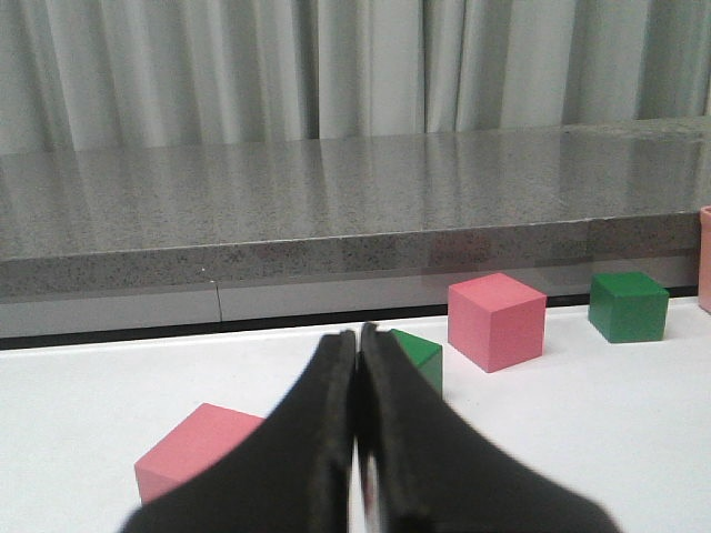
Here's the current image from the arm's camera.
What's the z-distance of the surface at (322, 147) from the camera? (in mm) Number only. 1039
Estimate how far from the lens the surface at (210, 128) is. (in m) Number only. 1.122
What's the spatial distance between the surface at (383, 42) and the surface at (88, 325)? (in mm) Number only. 762
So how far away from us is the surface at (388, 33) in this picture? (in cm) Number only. 105.2
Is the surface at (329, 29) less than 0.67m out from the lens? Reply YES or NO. NO
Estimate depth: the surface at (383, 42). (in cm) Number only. 105.9
